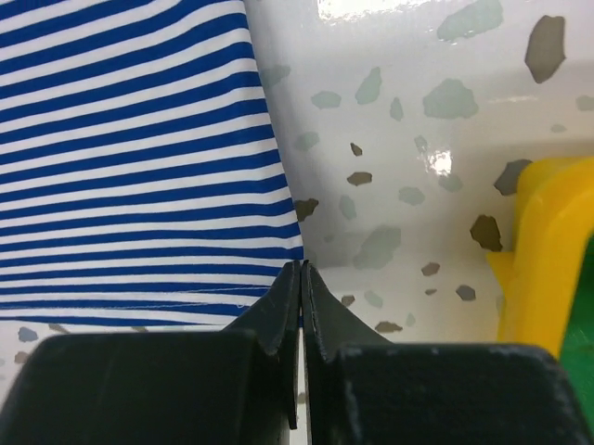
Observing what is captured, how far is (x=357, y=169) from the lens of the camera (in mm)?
154

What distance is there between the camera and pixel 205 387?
31 mm

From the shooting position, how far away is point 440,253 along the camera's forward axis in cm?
16.2

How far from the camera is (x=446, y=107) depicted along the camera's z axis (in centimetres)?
13.7

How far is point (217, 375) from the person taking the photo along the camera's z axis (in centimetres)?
3.1

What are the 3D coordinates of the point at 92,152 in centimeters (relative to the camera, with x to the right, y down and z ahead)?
(-9.8, -3.5, 16.7)

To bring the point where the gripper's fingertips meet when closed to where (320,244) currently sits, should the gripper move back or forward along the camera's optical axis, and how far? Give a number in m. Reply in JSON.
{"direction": "forward", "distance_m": 0.023}

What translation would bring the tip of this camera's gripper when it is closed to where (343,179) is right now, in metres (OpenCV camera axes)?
(0.018, -0.039, 0.007)

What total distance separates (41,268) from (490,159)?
0.238 m

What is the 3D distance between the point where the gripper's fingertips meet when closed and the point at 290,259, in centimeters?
1.9

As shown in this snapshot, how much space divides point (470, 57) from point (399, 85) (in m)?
0.026

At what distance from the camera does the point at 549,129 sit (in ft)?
0.436

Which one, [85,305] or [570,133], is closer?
[570,133]

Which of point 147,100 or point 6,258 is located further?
point 6,258

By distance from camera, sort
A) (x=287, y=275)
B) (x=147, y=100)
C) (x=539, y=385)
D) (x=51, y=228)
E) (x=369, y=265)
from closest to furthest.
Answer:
(x=539, y=385), (x=287, y=275), (x=147, y=100), (x=369, y=265), (x=51, y=228)

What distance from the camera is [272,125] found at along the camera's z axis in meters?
0.153

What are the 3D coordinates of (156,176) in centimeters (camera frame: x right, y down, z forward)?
(-6.7, -2.3, 16.5)

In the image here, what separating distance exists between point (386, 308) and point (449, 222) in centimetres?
5.3

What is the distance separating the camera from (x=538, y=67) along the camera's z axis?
126 millimetres

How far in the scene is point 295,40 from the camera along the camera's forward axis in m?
0.137

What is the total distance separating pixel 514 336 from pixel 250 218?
11.0 cm

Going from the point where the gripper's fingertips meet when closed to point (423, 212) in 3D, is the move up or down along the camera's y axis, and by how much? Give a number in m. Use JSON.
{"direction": "up", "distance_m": 0.025}

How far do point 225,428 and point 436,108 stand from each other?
0.136 metres

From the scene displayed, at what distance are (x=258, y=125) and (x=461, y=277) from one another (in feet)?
0.367

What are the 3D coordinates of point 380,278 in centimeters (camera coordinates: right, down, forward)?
(3.6, 2.4, 17.4)

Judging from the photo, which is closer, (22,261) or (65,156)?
(65,156)

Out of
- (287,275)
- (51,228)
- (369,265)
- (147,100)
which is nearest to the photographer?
(287,275)
